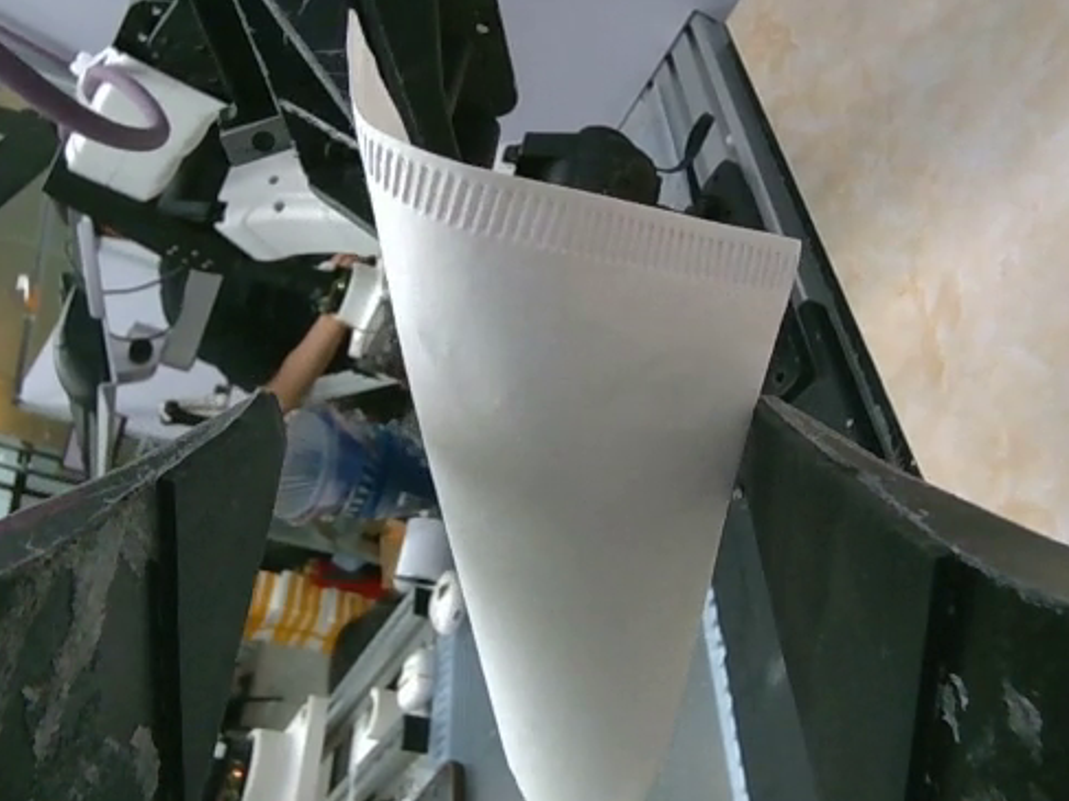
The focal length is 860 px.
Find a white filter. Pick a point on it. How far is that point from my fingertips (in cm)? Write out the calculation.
Where the fingertips would meet: pixel (511, 414), depth ≈ 14.9 cm
White filter: pixel (589, 334), depth ≈ 11.8 cm
Ahead = object depth - fingertip depth = 11.8 - 14.9 = -3.1 cm
Right of the fingertips ≈ 1.1 cm
Down from the fingertips ≈ -1.5 cm
Total distance = √(ahead² + right² + down²) = √((-3.1)² + 1.1² + (-1.5)²) = 3.6 cm
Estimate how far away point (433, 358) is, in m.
0.13
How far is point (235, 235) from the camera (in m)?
0.52
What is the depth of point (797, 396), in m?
0.43
